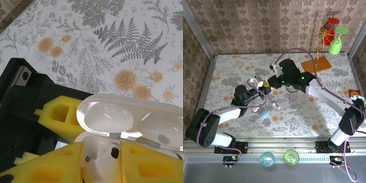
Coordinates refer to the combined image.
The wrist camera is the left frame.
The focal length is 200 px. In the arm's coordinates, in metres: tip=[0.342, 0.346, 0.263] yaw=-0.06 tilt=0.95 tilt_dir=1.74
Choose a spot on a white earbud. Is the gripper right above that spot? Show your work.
White earbud: pixel (102, 180)
Spot straight below the gripper: (101, 151)
Gap right in the picture ≈ 0.002 m
Gap up in the picture ≈ -0.012 m
Picture right, in the arm's axes = (cos(yaw), sin(yaw)) = (cos(-0.06), sin(-0.06)) = (0.998, -0.060)
Picture up, in the arm's axes = (-sin(yaw), cos(yaw)) = (0.060, 0.998)
Move = gap right · picture right + gap up · picture up = 0.002 · (0.998, -0.060) + (-0.012) · (0.060, 0.998) = (0.001, -0.012) m
Goal = tip + move = (0.342, 0.346) + (0.001, -0.012) = (0.343, 0.334) m
Length of the move = √(0.001² + (-0.012)²) = 0.012 m
Lined up (within 0.02 m)? 0.012 < 0.02, so yes
